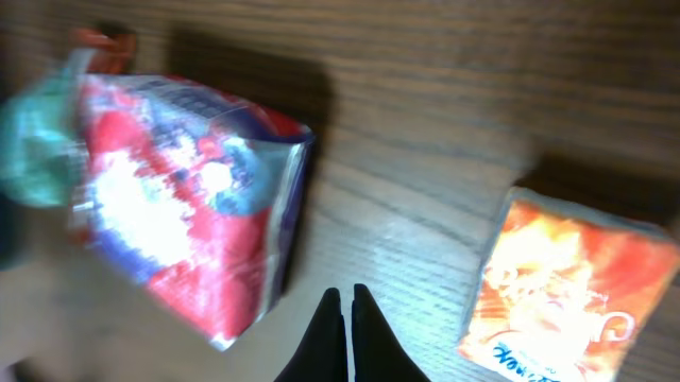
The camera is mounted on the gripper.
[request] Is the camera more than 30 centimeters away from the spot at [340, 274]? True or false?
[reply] False.
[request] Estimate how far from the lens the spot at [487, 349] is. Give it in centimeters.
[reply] 13.5 centimeters.
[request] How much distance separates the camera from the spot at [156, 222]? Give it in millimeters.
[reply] 176 millimeters.
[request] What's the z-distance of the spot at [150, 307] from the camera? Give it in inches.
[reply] 12.2 inches.
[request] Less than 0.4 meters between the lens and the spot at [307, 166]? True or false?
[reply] True.
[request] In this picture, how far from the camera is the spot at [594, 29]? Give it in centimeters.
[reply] 12.5 centimeters.
